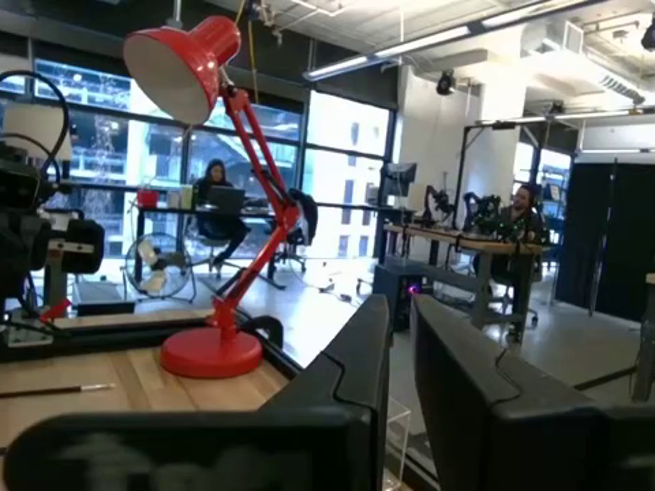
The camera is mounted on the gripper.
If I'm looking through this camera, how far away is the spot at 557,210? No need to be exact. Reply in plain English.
The image puts the spot at 557,210 at a depth of 4.8 m.
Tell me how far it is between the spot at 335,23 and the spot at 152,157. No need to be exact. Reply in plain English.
The distance separating the spot at 335,23 and the spot at 152,157 is roughly 2.3 m.
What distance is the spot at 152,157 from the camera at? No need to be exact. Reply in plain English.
In camera coordinates, the spot at 152,157 has a depth of 4.6 m.
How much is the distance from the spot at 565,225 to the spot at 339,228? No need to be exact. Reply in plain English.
The spot at 339,228 lies at a distance from the spot at 565,225 of about 2.6 m.
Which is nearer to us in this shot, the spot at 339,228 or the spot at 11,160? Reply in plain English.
For the spot at 339,228 versus the spot at 11,160, closer to the camera is the spot at 11,160.
